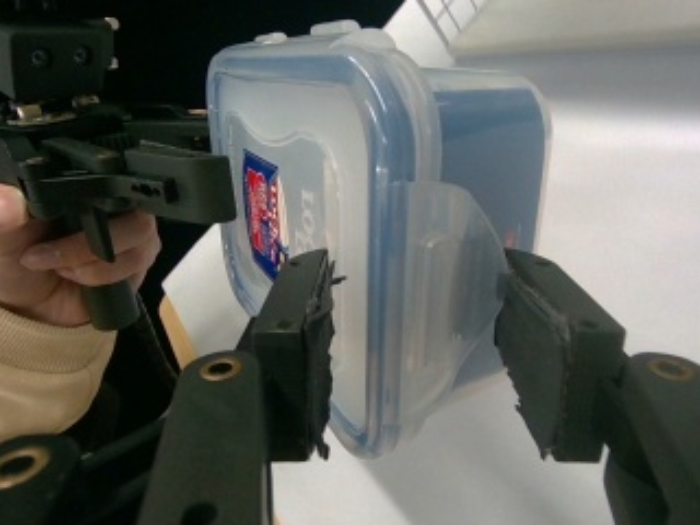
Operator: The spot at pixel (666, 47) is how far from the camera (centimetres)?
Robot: It's about 23.9 cm away.
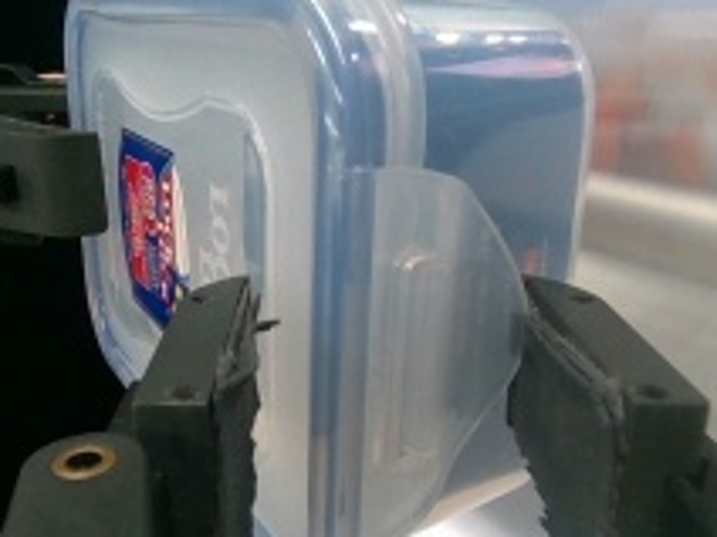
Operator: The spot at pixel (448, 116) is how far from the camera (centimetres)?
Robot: It's about 9.6 cm away.
